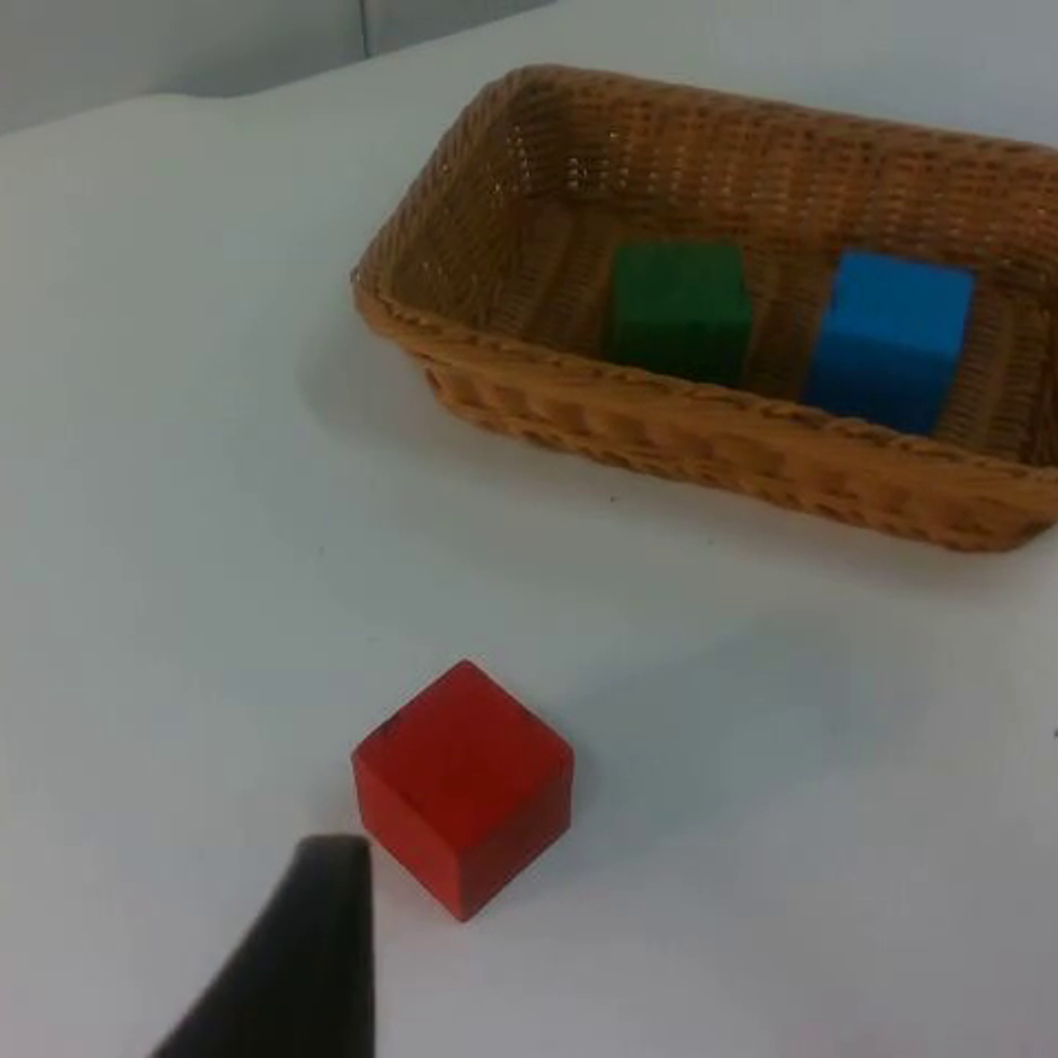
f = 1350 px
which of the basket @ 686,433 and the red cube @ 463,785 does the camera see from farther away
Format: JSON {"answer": "basket"}
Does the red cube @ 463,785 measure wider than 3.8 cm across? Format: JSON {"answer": true}
